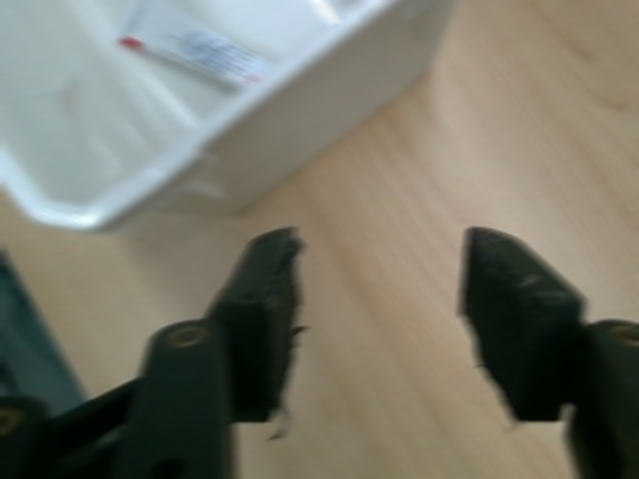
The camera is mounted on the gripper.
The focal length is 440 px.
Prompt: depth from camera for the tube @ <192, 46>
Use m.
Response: 0.254 m

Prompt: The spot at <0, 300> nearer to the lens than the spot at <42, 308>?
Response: Nope

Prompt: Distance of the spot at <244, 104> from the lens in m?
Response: 0.138 m

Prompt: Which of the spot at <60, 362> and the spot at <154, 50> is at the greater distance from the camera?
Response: The spot at <60, 362>

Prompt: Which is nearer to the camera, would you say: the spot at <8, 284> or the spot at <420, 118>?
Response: The spot at <420, 118>

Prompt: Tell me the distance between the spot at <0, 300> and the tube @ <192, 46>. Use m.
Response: 0.265 m

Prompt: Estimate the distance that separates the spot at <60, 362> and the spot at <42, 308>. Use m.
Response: 0.096 m

